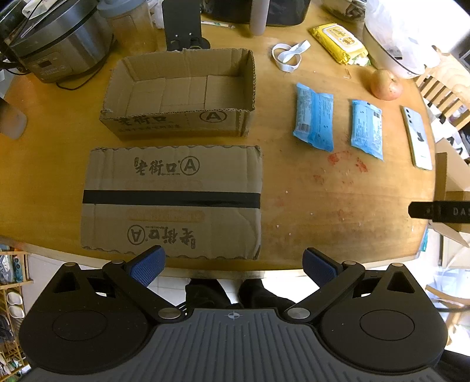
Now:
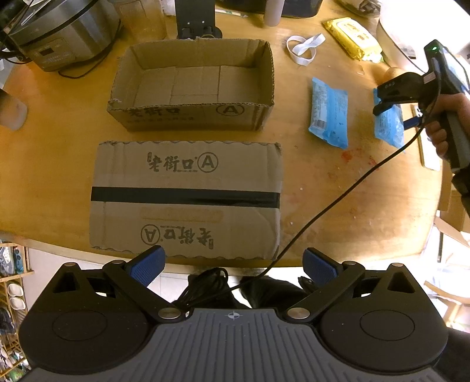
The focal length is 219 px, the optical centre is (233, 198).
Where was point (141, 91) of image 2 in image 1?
[133, 102]
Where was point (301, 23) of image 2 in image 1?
[287, 32]
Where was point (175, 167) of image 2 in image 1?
[160, 171]
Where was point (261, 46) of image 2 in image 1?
[245, 55]
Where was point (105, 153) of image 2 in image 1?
[96, 159]
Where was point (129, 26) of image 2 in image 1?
[122, 40]
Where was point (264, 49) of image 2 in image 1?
[247, 57]
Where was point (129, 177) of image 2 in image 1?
[118, 181]
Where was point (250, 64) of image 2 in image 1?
[235, 73]
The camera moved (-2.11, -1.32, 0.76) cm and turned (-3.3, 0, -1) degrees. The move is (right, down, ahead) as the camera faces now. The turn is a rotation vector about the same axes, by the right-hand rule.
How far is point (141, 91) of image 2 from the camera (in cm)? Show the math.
Match in image 1: (133, 102)
Lens distortion: too large to triangulate
Depth: about 32.0 cm
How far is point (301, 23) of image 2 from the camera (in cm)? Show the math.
Match in image 1: (287, 32)
Lens distortion: too large to triangulate
Depth: about 36.1 cm
